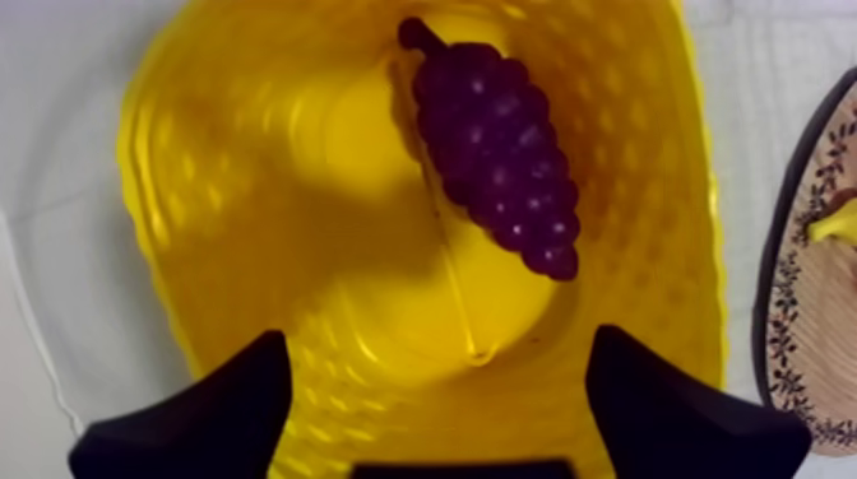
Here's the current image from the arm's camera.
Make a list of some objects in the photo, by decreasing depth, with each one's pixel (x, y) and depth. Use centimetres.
1. wooden oval tray: [805, 333]; 25.4 cm
2. yellow plastic basket: [273, 177]; 24.0 cm
3. yellow banana: [842, 224]; 21.8 cm
4. purple grape bunch: [487, 131]; 18.8 cm

